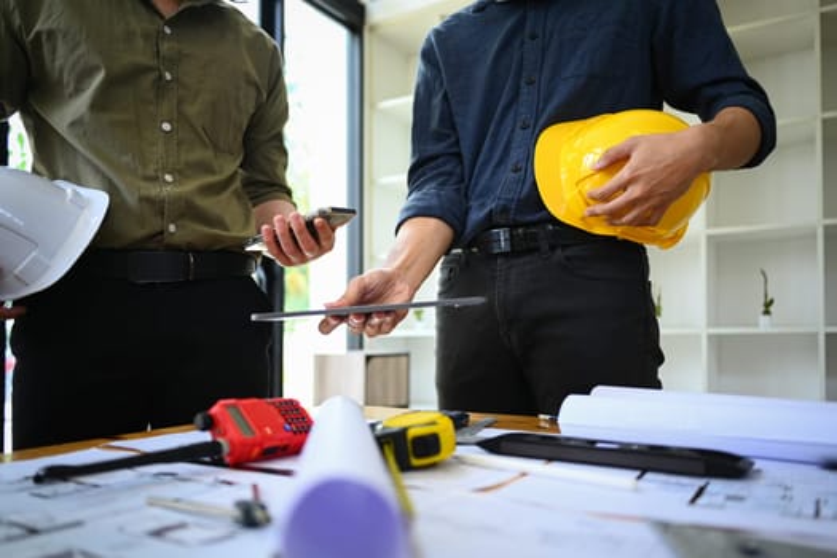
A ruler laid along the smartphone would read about 0.15m.
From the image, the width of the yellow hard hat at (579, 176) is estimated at 0.22m.
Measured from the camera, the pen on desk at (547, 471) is 0.88m away.
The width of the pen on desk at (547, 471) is 0.01m.
